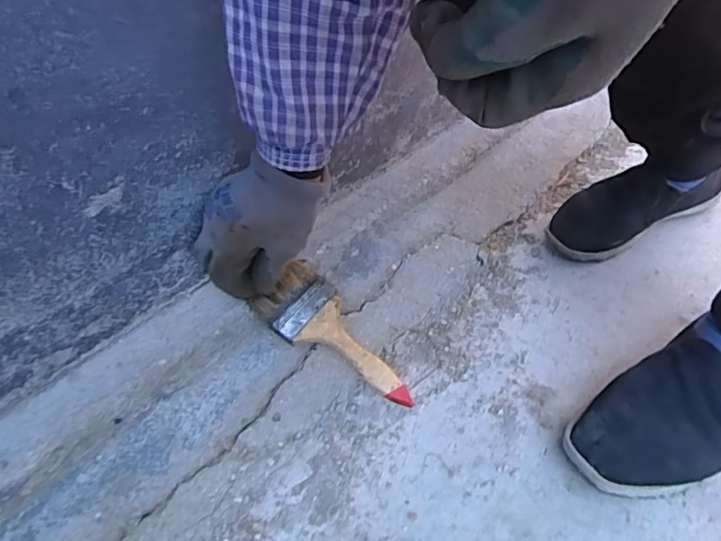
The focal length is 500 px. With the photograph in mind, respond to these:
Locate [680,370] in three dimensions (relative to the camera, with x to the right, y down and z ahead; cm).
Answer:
(27.1, 8.5, 40.7)

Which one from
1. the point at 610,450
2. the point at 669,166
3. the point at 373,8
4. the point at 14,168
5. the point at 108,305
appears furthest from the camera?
the point at 669,166

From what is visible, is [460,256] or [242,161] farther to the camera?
[460,256]

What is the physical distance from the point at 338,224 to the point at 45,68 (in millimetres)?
300

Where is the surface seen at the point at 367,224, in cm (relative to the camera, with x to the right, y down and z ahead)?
(1.0, -5.2, 57.7)

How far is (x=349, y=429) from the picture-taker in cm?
48.5

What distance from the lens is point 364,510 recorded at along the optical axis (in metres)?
0.429

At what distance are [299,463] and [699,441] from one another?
1.118 feet

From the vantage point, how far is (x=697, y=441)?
0.389 metres

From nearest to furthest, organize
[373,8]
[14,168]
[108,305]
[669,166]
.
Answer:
[373,8] → [14,168] → [108,305] → [669,166]

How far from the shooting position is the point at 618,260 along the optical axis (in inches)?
23.45

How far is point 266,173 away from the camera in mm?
417

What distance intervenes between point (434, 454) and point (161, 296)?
0.293 m

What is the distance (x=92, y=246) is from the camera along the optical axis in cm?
42.2

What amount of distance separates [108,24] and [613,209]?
54.0 cm

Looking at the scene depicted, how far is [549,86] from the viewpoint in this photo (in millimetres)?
211

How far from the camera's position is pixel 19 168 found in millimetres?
365

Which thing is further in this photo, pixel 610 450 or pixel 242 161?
pixel 242 161

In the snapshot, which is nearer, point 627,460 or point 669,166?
point 627,460

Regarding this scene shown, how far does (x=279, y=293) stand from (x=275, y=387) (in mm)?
93

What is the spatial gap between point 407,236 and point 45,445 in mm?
409

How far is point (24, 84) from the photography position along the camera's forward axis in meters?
0.347

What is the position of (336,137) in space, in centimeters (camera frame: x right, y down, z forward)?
(-1.7, -10.3, 39.0)
